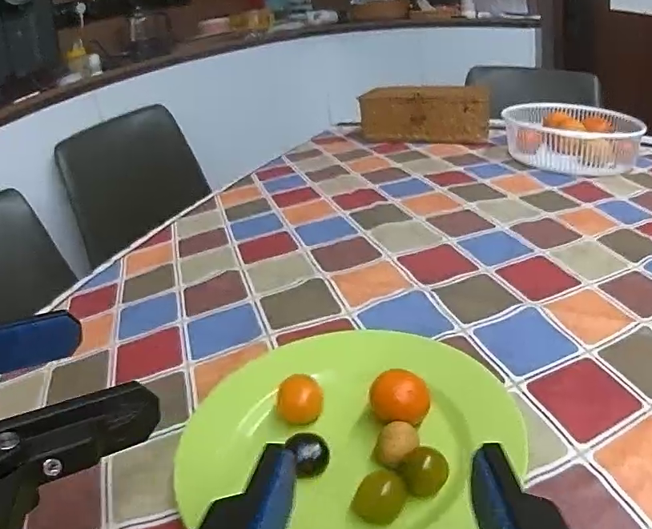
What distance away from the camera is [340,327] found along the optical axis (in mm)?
427

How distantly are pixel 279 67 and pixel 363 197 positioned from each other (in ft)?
4.107

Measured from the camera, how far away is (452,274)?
482mm

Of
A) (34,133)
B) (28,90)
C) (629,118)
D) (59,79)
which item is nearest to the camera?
(629,118)

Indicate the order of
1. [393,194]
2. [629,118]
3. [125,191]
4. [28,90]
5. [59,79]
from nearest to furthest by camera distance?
1. [393,194]
2. [629,118]
3. [125,191]
4. [28,90]
5. [59,79]

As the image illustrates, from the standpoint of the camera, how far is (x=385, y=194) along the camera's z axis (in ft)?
2.329

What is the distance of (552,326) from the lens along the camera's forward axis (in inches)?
15.14

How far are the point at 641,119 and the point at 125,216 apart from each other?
2158mm

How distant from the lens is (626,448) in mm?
258

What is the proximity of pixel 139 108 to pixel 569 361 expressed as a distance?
1.230m

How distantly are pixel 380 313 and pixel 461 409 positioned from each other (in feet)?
0.493

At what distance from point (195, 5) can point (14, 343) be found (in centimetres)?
210.3

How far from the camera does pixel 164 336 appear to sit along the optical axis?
45.6cm

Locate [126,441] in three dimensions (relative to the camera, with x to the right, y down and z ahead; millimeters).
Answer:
(-57, 47, 123)

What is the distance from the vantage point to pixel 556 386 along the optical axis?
0.322 m

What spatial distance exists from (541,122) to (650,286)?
0.567 meters

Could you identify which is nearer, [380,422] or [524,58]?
[380,422]

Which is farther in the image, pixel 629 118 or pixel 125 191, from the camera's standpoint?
pixel 125 191

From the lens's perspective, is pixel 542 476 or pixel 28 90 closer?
pixel 542 476

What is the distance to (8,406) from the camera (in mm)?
392

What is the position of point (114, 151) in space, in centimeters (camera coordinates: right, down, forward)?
(-51.5, -28.2, 110.6)

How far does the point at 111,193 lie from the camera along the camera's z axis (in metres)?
1.084

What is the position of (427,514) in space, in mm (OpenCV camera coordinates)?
(54, 137, 243)
